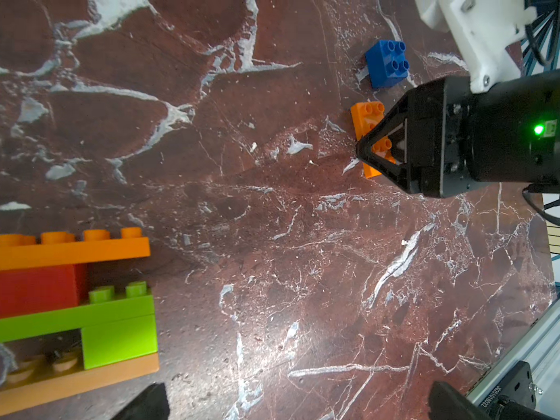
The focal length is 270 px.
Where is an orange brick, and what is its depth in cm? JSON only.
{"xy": [17, 250], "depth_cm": 11.9}
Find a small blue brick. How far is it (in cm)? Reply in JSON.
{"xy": [388, 64], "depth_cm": 25.3}
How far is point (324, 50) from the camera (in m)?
0.243
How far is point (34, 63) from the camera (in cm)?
14.7
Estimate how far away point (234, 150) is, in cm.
20.1
